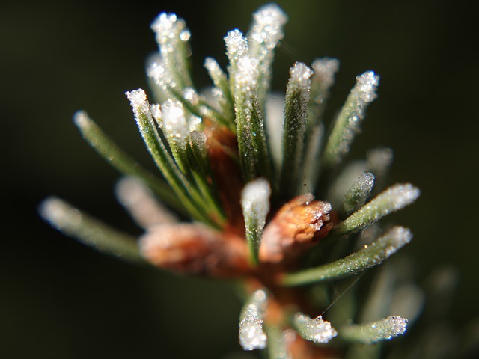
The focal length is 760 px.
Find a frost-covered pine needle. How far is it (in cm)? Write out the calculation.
Position in the image: (165, 156)
Edge pixels: (129, 92), (212, 225)
Size in the image = sqrt((212 - 129)**2 + (225 - 92)**2) = 157 px
True size ~ 1.3 cm
Distance from the camera = focal length * true size / size in the image = 760 * 1.3 / 157 = 6.3 cm
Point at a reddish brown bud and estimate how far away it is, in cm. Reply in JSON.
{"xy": [227, 174], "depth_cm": 6.4}
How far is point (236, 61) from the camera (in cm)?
6.0
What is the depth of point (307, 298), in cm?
7.3
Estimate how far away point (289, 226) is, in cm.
6.3
